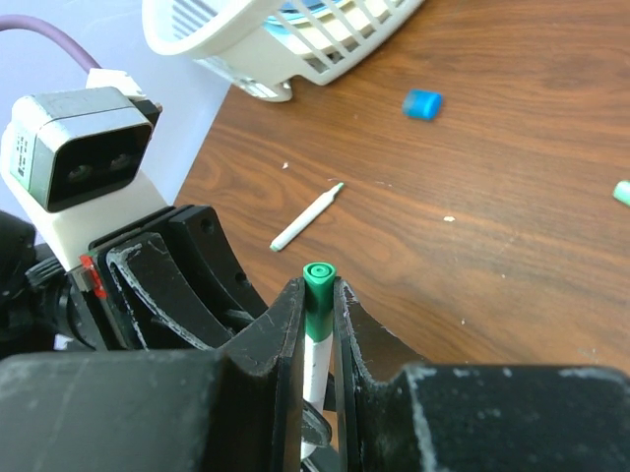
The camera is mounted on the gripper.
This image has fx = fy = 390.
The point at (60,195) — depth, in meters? roughly 0.148 meters
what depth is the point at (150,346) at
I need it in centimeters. roughly 17.0 centimeters
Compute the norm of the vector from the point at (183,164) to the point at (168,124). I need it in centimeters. roughly 7.2 centimeters
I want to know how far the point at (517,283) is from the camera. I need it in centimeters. roughly 28.6 centimeters
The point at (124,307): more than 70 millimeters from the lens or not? yes
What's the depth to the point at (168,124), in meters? roughly 0.630 meters
